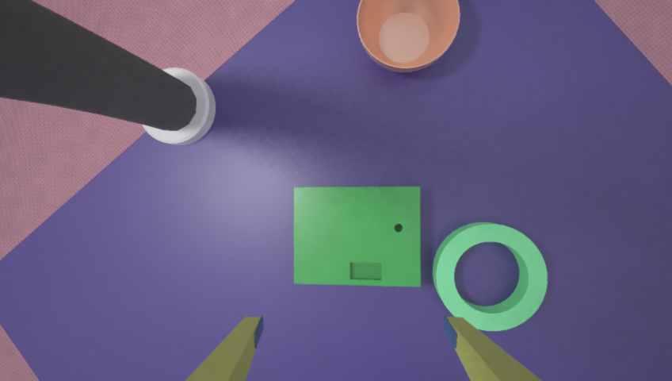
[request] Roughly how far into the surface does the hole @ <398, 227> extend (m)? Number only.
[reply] 0.016
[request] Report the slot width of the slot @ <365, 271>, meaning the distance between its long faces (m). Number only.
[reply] 0.019
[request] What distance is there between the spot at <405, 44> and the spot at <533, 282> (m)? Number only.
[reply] 0.292
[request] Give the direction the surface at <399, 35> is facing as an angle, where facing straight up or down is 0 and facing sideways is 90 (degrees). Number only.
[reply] 0
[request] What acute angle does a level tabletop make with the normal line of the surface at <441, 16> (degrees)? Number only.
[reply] 32
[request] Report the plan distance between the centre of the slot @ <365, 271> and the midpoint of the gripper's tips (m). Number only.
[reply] 0.028
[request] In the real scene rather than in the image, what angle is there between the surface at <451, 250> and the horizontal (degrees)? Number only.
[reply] 0
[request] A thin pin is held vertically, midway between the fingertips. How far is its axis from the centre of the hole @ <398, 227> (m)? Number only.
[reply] 0.039
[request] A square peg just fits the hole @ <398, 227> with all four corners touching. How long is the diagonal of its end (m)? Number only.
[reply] 0.009
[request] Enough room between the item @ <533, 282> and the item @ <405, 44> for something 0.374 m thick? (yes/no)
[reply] no
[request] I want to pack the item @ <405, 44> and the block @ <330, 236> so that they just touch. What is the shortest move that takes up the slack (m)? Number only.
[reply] 0.119
